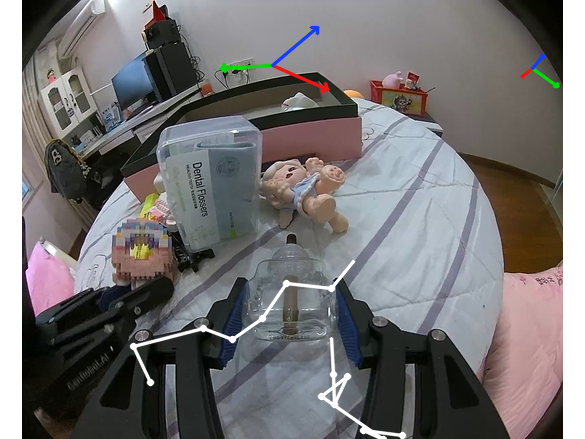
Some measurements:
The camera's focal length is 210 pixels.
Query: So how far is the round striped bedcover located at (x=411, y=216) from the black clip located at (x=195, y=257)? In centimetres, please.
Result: Straight-line distance, the round striped bedcover located at (x=411, y=216) to the black clip located at (x=195, y=257): 16.7 centimeters.
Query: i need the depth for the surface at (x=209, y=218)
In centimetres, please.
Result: The estimated depth of the surface at (x=209, y=218) from the camera is 12.6 centimeters.
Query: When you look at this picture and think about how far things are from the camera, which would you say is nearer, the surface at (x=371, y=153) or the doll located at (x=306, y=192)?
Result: In the depth comparison of the surface at (x=371, y=153) and the doll located at (x=306, y=192), the closer one is the doll located at (x=306, y=192).
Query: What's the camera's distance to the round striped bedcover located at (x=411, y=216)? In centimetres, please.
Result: The depth of the round striped bedcover located at (x=411, y=216) is 14.0 centimeters.
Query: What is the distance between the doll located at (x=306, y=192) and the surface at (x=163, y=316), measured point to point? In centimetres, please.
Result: The segment joining the doll located at (x=306, y=192) and the surface at (x=163, y=316) has a length of 13.3 centimeters.
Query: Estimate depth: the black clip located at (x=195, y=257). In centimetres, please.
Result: The scene depth at the black clip located at (x=195, y=257) is 14.5 centimeters.
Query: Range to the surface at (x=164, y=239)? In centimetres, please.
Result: The surface at (x=164, y=239) sits 13.1 centimeters from the camera.
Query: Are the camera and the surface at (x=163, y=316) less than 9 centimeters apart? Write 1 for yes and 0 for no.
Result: 0
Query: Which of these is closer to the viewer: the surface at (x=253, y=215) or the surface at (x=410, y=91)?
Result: Looking at the surface at (x=253, y=215) and the surface at (x=410, y=91), what sits nearer the lens is the surface at (x=253, y=215).
